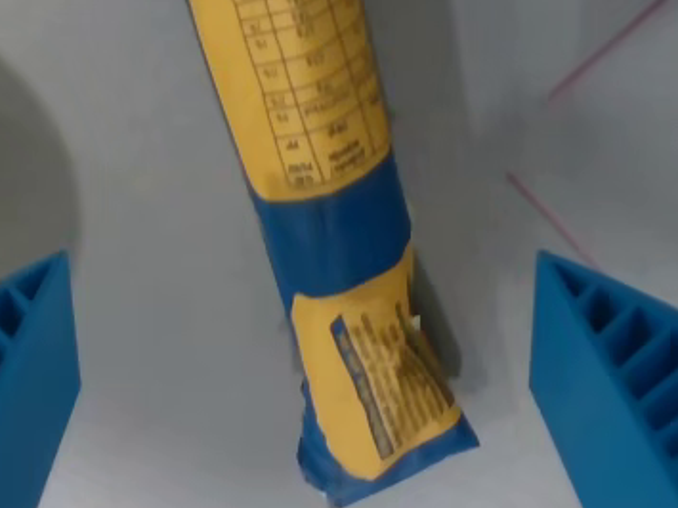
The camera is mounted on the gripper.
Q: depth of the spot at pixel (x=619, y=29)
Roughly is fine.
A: 25 centimetres.
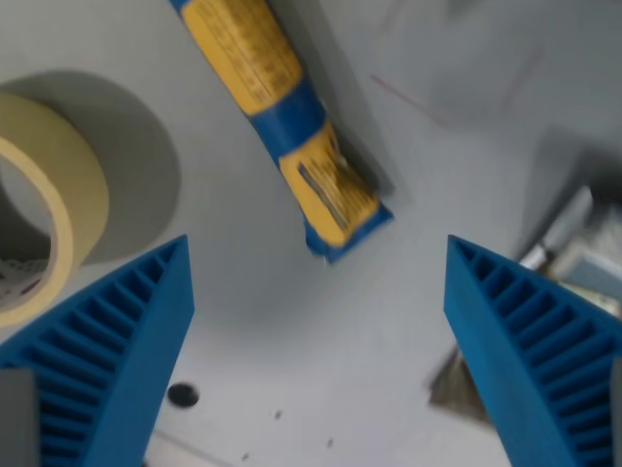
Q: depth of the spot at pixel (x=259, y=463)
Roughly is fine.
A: 39 centimetres.
